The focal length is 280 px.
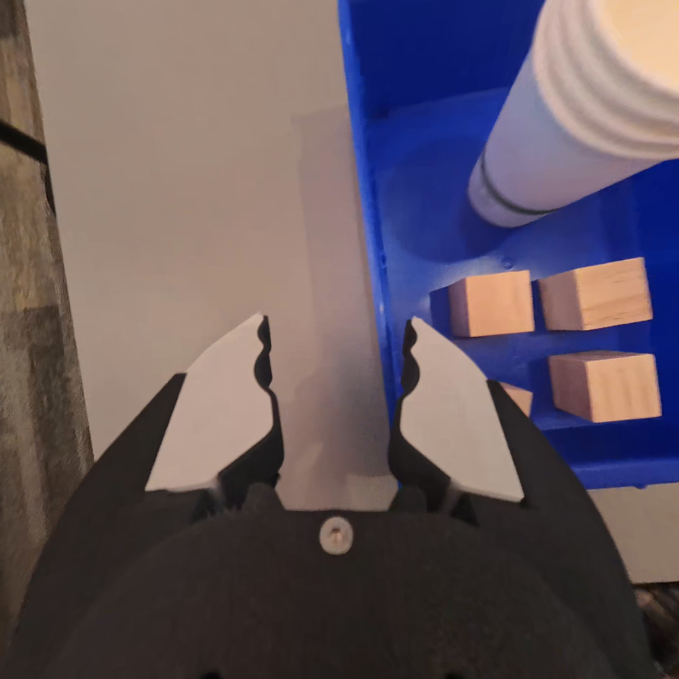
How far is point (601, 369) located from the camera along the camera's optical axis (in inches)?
6.98

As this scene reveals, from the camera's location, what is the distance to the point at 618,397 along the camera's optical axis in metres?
0.177

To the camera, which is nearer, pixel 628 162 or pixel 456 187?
pixel 628 162

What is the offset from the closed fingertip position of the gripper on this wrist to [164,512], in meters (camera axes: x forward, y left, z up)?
(-0.088, 0.033, -0.043)

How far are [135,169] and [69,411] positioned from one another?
1.275m

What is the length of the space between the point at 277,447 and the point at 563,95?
0.158 meters

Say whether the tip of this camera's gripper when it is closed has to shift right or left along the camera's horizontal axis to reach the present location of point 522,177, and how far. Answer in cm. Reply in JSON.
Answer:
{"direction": "right", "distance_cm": 10.0}

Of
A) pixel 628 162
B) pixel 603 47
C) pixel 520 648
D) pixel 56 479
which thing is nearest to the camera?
pixel 520 648

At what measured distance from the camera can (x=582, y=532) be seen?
54mm

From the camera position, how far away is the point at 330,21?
0.226m

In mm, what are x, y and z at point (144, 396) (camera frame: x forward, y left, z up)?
(247, 169, -49)

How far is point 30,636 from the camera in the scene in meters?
0.041

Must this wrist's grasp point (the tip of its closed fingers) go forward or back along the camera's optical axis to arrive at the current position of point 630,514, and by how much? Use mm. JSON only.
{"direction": "forward", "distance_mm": 72}

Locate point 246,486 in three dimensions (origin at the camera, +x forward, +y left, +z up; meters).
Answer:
(0.067, 0.022, -0.035)

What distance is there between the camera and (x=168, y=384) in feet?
0.280

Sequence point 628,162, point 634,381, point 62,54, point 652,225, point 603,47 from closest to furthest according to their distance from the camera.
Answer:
point 603,47 < point 628,162 < point 634,381 < point 652,225 < point 62,54

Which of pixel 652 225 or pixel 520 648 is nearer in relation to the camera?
pixel 520 648

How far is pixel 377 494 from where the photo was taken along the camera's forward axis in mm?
232

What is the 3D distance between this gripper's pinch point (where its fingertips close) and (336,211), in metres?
0.126

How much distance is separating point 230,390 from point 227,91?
0.893 feet

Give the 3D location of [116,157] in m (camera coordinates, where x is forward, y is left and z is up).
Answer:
(0.243, 0.190, 0.155)

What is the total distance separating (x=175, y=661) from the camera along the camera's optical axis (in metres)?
0.037

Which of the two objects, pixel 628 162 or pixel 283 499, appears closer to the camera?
pixel 628 162

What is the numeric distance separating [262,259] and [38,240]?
1.393 meters

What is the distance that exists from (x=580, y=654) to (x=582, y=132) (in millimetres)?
154

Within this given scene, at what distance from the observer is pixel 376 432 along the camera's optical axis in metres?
0.231

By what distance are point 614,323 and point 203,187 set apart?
0.314 meters
